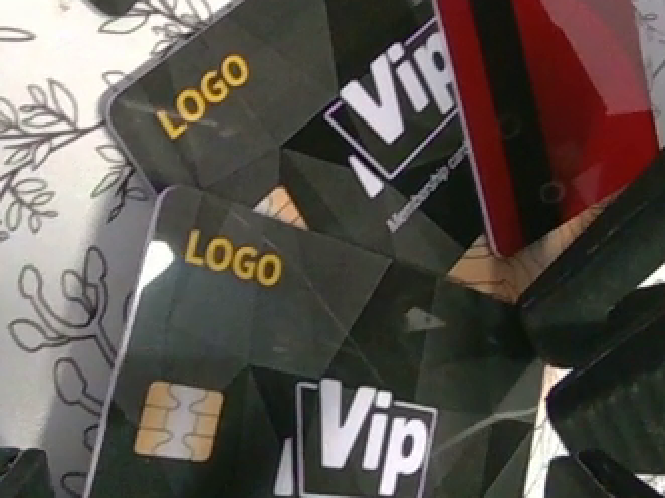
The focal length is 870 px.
Could you tell me how far apart point (15, 336) and point (635, 9) really are?

135 mm.

What is the distance between point (185, 137) and point (432, 426), measured point to point?

61 mm.

Where along the depth axis is point (185, 137), counting from the camera?

109 mm.

Is point (316, 466) farther from the camera than point (15, 336), or is it the other way around?

Point (316, 466).

